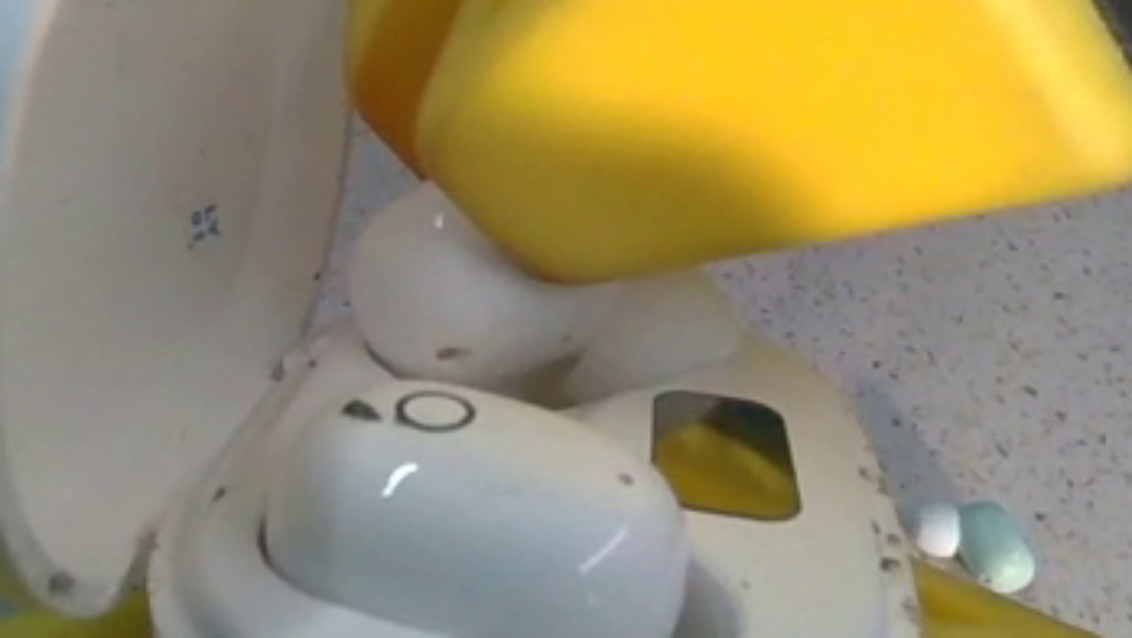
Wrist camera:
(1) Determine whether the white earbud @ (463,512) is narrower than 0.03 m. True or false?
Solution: true
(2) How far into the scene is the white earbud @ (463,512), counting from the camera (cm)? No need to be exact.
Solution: 6 cm
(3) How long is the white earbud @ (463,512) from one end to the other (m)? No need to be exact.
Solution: 0.02 m
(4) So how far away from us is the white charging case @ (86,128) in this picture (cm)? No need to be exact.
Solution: 6 cm
